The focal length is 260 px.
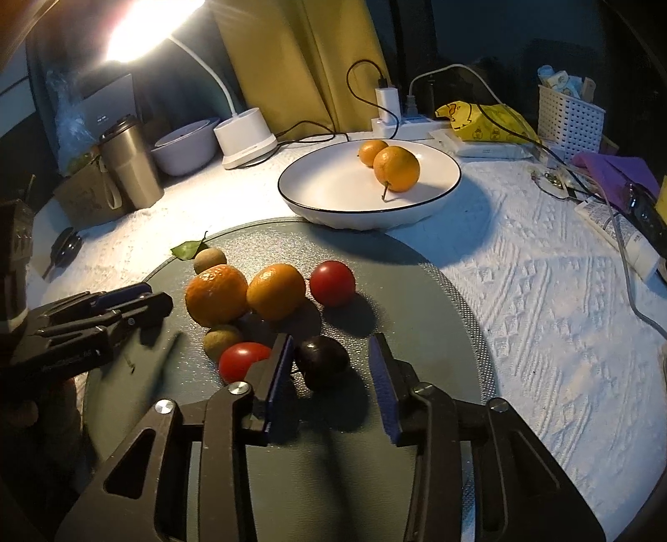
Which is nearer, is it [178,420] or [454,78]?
[178,420]

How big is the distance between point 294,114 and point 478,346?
456 mm

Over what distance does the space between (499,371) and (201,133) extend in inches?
19.73

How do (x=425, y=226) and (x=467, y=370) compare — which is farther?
(x=425, y=226)

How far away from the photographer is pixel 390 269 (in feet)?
0.565

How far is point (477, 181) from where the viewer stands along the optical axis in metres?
0.236

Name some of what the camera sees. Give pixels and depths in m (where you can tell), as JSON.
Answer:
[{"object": "white basket", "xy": [569, 121]}, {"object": "yellow bag", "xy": [485, 124], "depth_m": 0.244}, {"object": "white plate", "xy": [291, 195]}, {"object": "mat", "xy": [417, 292], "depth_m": 0.155}]

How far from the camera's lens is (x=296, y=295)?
148 millimetres

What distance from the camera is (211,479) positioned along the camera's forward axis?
0.125 ft

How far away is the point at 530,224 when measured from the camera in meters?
0.178

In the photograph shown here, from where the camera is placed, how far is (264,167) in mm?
356

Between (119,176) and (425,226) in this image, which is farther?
(119,176)

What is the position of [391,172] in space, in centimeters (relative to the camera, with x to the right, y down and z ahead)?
(5.3, -8.6, 20.5)

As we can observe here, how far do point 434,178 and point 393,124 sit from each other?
0.168 meters

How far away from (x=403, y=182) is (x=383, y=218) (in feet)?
0.200

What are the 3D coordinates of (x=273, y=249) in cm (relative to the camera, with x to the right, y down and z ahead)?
(-4.7, -2.0, 21.1)

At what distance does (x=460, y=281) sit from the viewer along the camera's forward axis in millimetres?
157

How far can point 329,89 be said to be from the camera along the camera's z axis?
0.359 metres
